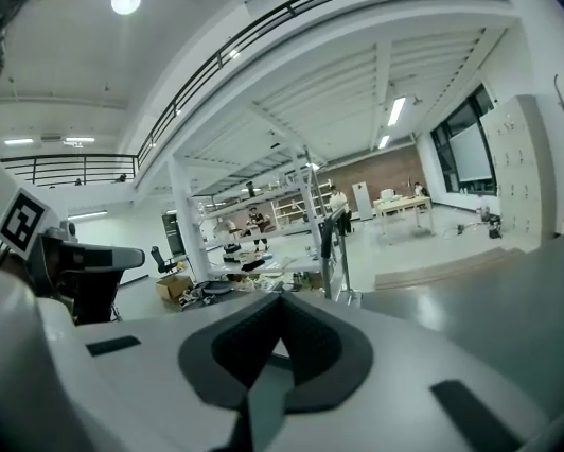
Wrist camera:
point (x=352, y=86) camera range (centimeters): 191
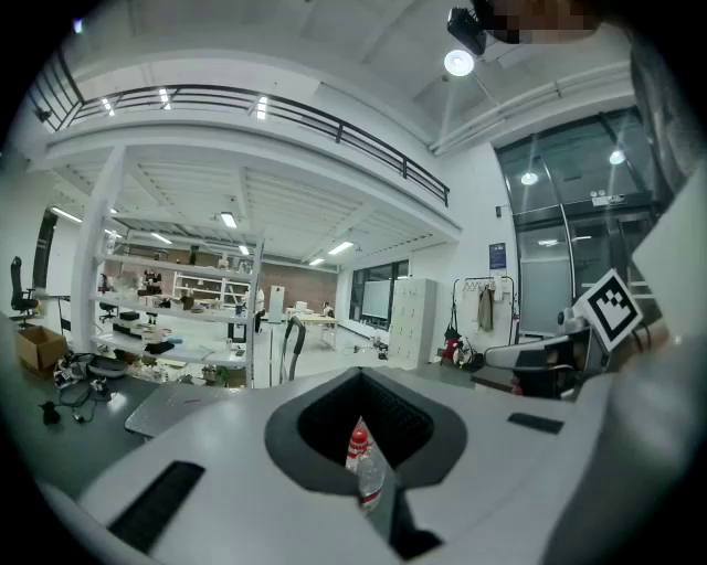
point (x=424, y=265) camera range (centimeters): 375
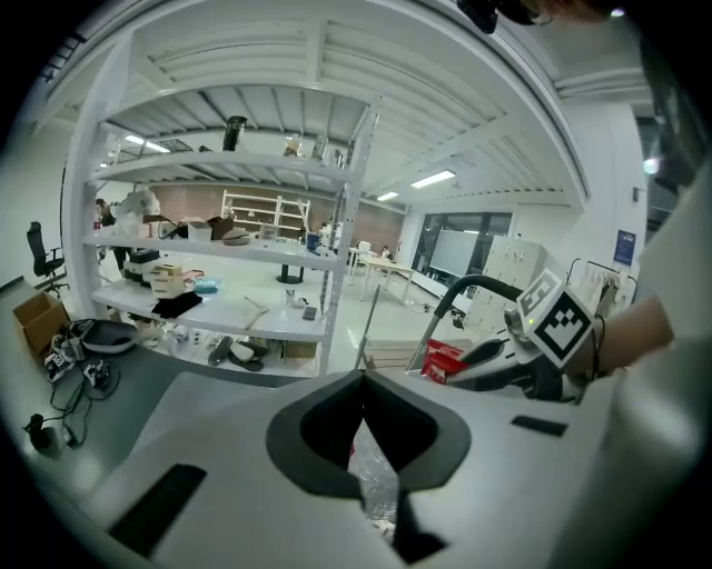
point (x=297, y=186) camera range (centimeters): 109
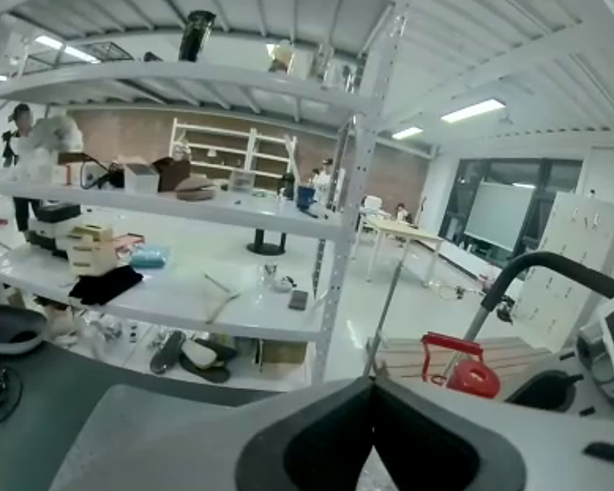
point (x=379, y=166) camera range (centimeters): 481
